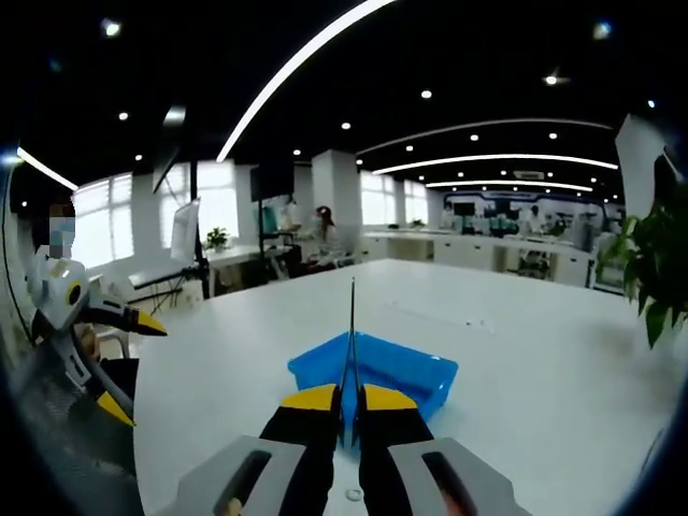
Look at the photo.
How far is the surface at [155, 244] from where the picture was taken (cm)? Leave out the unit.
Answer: 310.3
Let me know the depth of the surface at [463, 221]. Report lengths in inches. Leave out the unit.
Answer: 190.5
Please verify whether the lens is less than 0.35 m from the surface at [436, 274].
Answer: no
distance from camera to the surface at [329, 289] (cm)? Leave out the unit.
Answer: 72.9
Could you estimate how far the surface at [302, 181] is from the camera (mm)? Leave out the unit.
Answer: 4762
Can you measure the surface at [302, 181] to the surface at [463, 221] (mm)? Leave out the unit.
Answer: 3898
